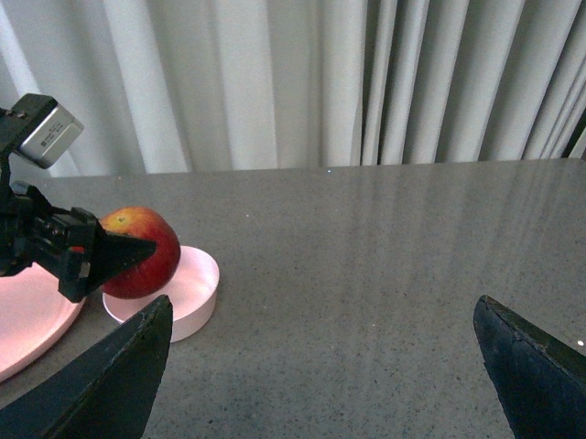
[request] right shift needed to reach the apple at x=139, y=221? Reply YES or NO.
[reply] NO
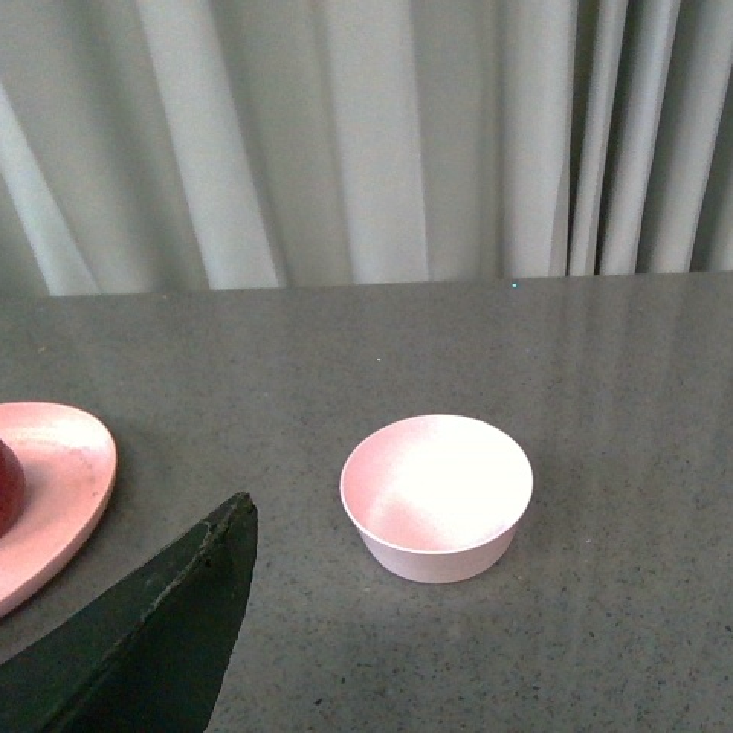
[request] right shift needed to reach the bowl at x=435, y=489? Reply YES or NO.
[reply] NO
